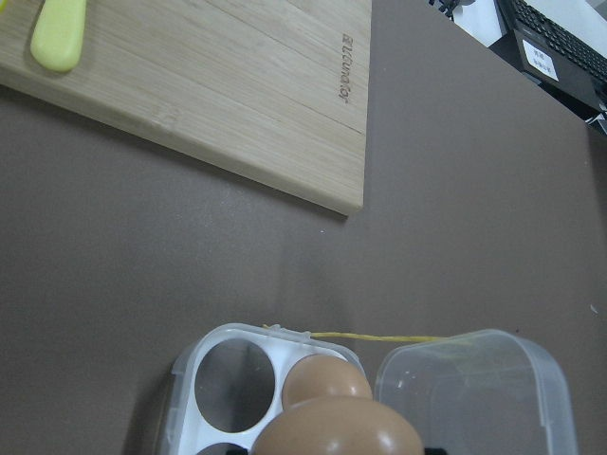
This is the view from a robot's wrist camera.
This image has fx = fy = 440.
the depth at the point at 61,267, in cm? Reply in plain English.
From the lens, the point at 61,267 is about 21.4 centimetres away.
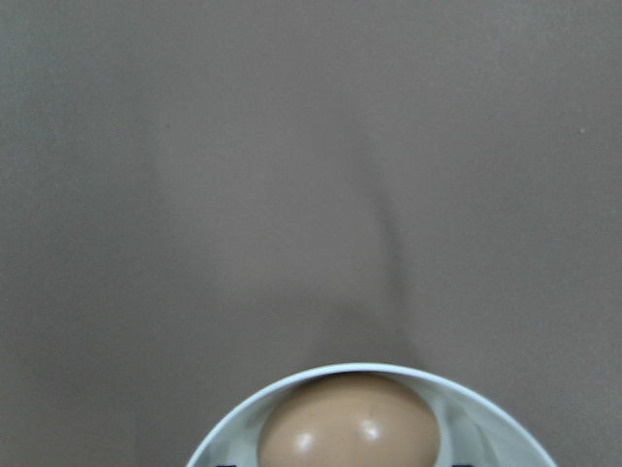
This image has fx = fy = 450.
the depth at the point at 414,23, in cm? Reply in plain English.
From the lens, the point at 414,23 is about 17.9 centimetres away.
